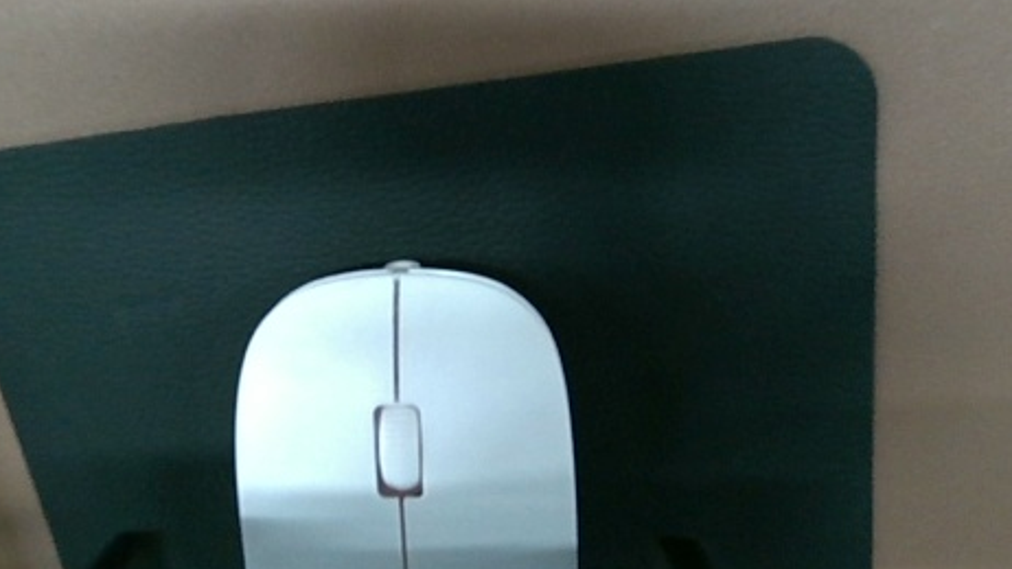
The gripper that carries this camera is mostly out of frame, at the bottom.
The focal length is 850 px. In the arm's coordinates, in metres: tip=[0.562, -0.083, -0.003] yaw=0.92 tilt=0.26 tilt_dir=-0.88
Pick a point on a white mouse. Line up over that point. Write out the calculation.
White mouse: at (406, 502)
Spot straight below the gripper: (409, 557)
Error right in the image: about 0.002 m
Error up in the image: about 0.020 m
Image right, in the arm's axes = (cos(yaw), sin(yaw)) = (cos(0.92), sin(0.92)) = (0.606, 0.796)
Image up, in the arm's axes = (-sin(yaw), cos(yaw)) = (-0.796, 0.606)
Move = error right * image right + error up * image up = 0.002 * (0.606, 0.796) + 0.020 * (-0.796, 0.606) = (-0.015, 0.014) m
New position = tip + move = (0.562, -0.083) + (-0.015, 0.014) = (0.547, -0.069) m
Distance to move = sqrt((-0.015)^2 + 0.014^2) = 0.021 m
Already lined up (within 0.02 m)? 0.021 >= 0.02, so no
